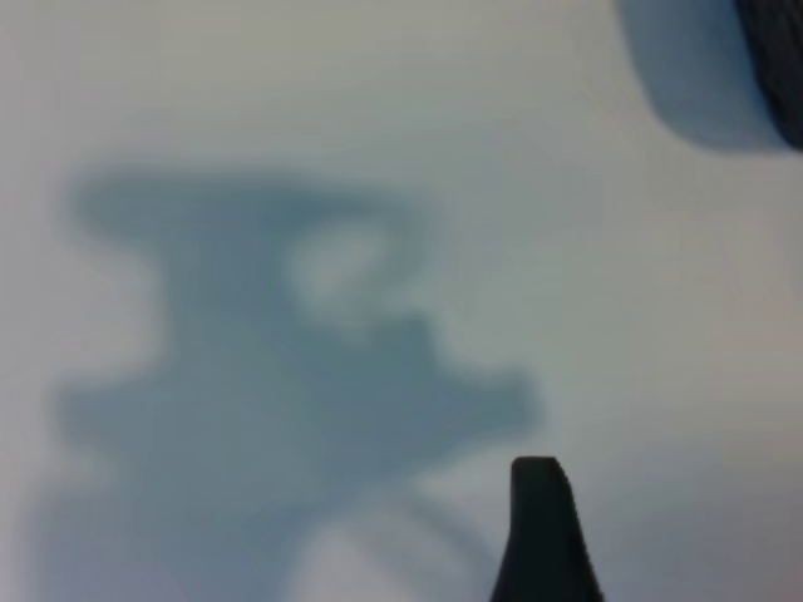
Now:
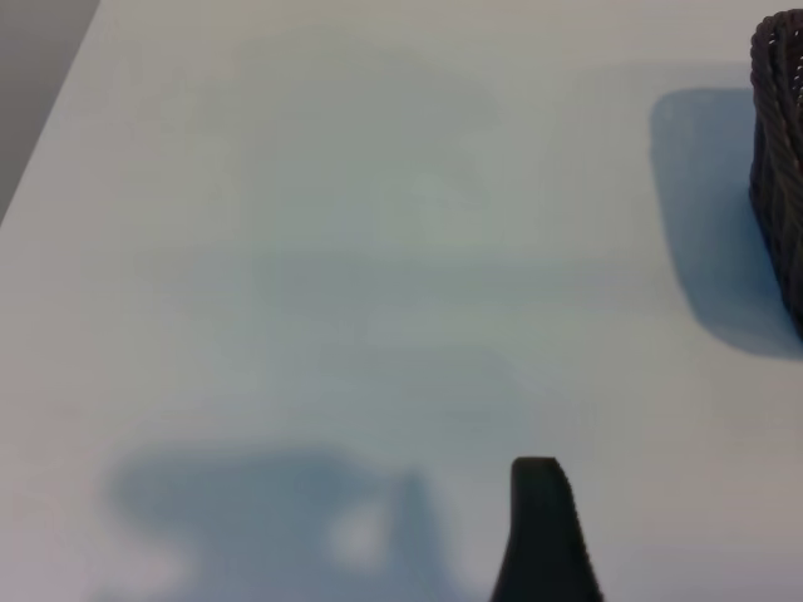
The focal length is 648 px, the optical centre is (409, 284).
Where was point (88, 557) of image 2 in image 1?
[3, 537]
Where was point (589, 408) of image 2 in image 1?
[544, 273]
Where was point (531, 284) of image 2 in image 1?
[466, 122]
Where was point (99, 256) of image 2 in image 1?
out of view
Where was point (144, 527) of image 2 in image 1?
[59, 494]
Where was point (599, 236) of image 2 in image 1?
[545, 41]
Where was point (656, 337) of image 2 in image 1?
[619, 172]
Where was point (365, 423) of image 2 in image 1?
[290, 333]
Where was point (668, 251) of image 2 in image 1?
[631, 51]
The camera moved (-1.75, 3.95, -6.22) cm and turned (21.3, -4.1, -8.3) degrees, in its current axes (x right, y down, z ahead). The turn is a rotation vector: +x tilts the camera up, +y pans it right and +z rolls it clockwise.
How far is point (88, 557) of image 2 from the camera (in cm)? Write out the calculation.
Match in image 1: (3, 537)
Lens distortion: small
Corrected for the turn = (3, 537) rotated by (-21.3, 4.1, 8.3) degrees = (-75, 777)
Disparity in y = 777 - 557 = 220 px
Pixels from centre = 777 - 284 = 493 px
Depth = (focal length * move down - pixels from centre * move ahead) / disparity = (648 * 3.95 - 493 * (-6.22)) / 220 = (2559.6 - (-3066.46)) / 220 = 5626.06 / 220 = 25.6 cm
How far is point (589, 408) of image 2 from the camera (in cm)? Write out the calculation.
Match in image 1: (544, 273)
Lens distortion: small
Corrected for the turn = (544, 273) rotated by (-21.3, 4.1, 8.3) degrees = (587, 551)
Disparity in y = 551 - 408 = 143 px
Pixels from centre = 551 - 284 = 267 px
Depth = (focal length * move down - pixels from centre * move ahead) / disparity = (648 * 3.95 - 267 * (-6.22)) / 143 = (2559.6 - (-1660.74)) / 143 = 4220.34 / 143 = 29.5 cm
